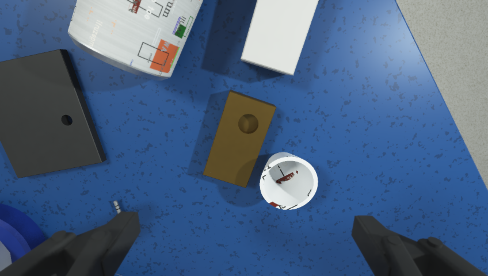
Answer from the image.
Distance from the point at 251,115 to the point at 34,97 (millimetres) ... 179
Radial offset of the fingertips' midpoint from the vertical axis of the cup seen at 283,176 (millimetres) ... 39
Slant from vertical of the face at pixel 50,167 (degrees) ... 90
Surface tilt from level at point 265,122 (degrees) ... 0
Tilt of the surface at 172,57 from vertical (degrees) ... 11
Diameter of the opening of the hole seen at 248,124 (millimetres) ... 17
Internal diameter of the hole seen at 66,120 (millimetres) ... 9
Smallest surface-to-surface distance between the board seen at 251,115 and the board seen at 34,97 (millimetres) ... 90
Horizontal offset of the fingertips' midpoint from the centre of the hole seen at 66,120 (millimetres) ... 152
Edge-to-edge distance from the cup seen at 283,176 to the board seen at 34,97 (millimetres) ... 141
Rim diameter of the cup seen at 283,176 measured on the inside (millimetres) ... 39
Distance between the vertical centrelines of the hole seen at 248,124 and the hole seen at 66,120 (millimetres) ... 153
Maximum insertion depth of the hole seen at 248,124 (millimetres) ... 7
